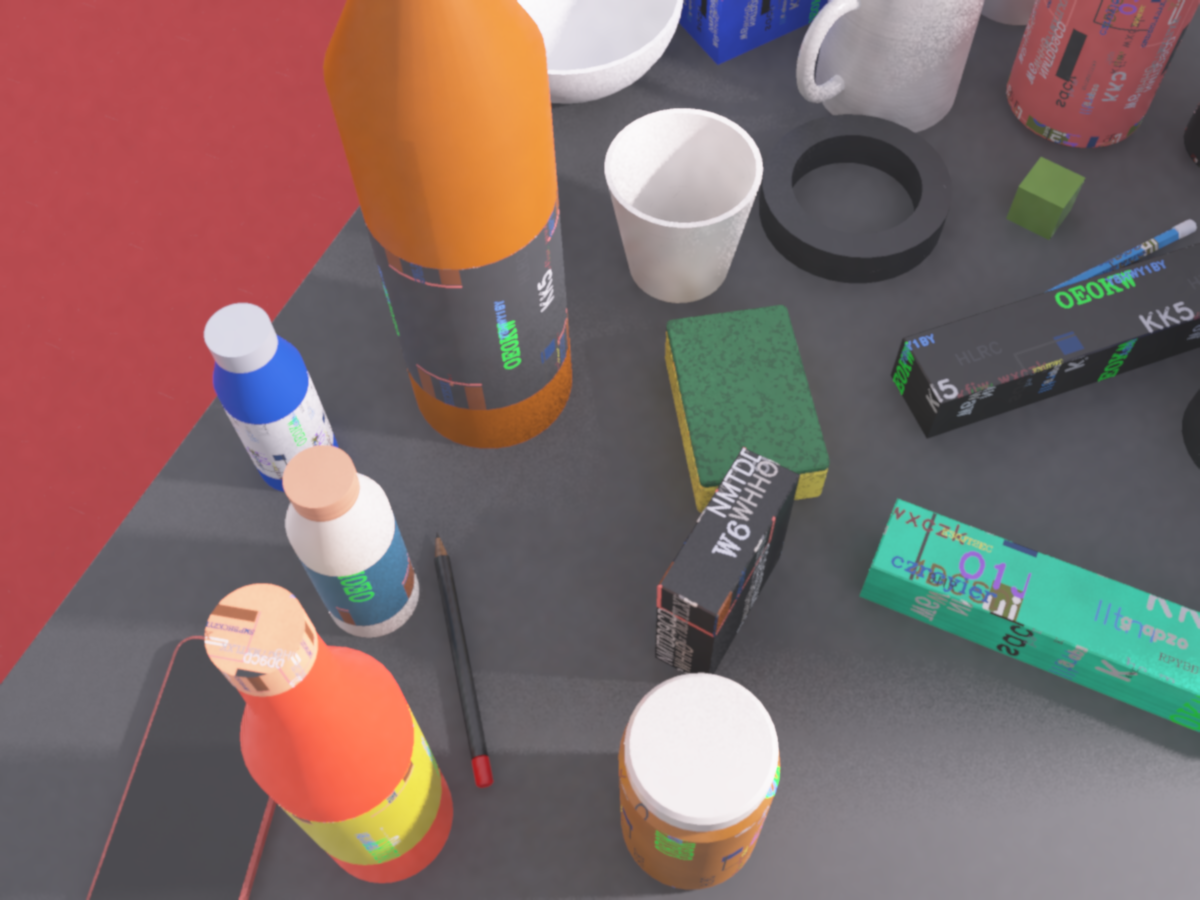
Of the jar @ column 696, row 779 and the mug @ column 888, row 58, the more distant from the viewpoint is the mug.
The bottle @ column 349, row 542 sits 53.5 cm from the camera.
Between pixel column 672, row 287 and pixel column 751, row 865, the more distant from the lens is pixel column 672, row 287.
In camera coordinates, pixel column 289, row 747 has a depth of 41.5 cm.
